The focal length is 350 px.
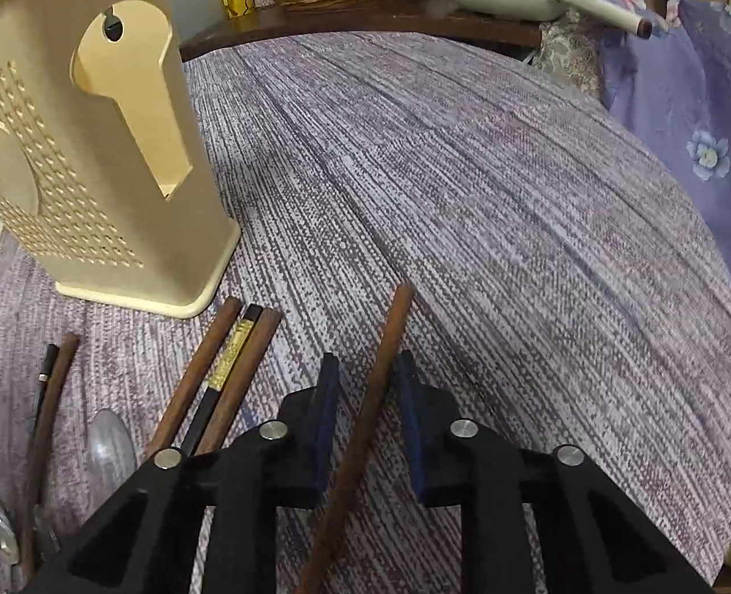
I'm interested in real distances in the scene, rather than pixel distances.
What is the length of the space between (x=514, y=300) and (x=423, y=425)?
0.084 m

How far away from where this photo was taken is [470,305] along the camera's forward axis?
5.65 inches

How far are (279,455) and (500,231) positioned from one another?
0.471 ft

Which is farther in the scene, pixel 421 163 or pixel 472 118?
pixel 472 118

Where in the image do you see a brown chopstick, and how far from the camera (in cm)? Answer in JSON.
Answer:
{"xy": [365, 419], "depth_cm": 11.9}

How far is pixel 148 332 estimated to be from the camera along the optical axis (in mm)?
146

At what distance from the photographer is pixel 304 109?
0.256 metres

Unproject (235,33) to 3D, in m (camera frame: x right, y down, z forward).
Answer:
(-0.262, -0.521, 0.525)

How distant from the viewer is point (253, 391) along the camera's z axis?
12.8 centimetres

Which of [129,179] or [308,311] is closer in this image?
[129,179]

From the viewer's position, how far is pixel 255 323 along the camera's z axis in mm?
142

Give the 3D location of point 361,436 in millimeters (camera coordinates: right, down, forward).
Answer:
(-1, 48, 116)

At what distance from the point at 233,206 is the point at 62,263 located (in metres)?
0.107

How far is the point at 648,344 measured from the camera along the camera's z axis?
123 mm

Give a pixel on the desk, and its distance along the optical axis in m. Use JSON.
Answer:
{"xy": [480, 190], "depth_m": 0.184}

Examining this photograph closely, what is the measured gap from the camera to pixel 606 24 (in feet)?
1.120

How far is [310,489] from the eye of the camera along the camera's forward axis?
2.62 inches

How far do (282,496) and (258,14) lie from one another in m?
0.969

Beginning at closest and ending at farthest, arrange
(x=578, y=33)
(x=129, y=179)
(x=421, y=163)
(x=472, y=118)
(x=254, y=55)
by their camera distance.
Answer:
(x=129, y=179)
(x=421, y=163)
(x=472, y=118)
(x=254, y=55)
(x=578, y=33)
